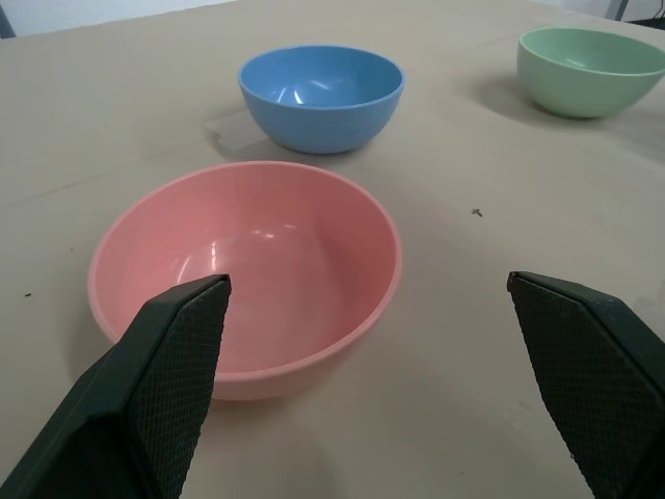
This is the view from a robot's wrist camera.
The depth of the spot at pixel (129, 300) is eighteen centimetres.
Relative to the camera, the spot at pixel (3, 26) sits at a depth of sixty-one centimetres.
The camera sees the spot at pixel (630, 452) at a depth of six centimetres.
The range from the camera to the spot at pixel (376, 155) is thirty-three centimetres.
